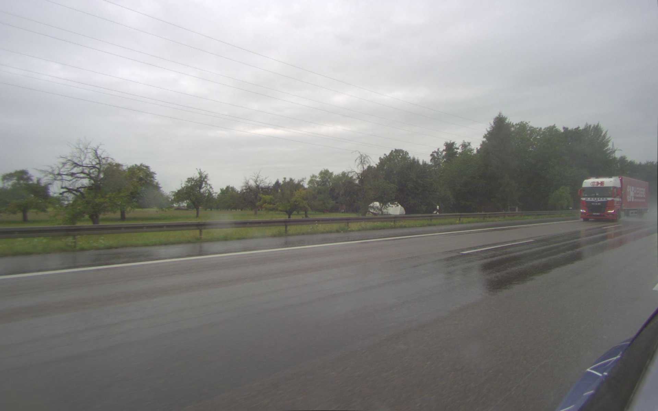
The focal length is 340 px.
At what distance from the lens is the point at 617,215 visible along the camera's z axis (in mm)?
29219

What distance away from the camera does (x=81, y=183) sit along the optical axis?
2591 cm

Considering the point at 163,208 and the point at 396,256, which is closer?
the point at 396,256

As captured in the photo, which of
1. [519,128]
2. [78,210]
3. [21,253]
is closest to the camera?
[21,253]

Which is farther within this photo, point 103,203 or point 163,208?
point 163,208

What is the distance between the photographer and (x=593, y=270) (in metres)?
7.40

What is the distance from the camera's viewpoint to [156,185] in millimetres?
46836

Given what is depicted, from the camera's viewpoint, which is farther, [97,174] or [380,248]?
[97,174]

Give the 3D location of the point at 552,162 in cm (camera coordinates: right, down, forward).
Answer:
(3869, -646, 5778)

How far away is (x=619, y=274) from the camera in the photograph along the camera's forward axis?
704 cm

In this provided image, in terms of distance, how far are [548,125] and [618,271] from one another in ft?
218

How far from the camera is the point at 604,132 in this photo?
245ft

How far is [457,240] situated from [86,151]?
2518 cm

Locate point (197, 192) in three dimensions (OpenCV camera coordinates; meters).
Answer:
(-18.42, -1.18, 49.46)

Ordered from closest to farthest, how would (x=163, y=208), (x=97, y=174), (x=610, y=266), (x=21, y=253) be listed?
(x=610, y=266) < (x=21, y=253) < (x=97, y=174) < (x=163, y=208)

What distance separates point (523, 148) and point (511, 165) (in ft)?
37.5

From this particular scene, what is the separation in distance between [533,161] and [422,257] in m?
61.1

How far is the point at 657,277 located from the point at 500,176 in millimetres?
51466

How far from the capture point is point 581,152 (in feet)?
202

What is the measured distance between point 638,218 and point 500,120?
2593 cm

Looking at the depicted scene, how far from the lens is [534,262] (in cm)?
834

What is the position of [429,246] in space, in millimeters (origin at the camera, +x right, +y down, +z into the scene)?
(3481, 1440, 11308)

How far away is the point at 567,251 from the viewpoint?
404 inches
